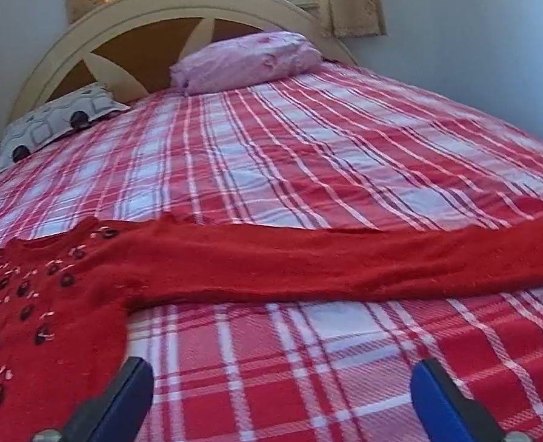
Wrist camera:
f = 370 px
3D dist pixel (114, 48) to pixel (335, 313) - 1.806 meters
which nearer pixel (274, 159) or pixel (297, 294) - pixel (297, 294)
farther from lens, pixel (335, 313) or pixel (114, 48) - pixel (114, 48)
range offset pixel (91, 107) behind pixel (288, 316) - 1.068 meters
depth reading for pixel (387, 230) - 0.353 meters
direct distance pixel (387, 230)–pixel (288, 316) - 0.147 meters
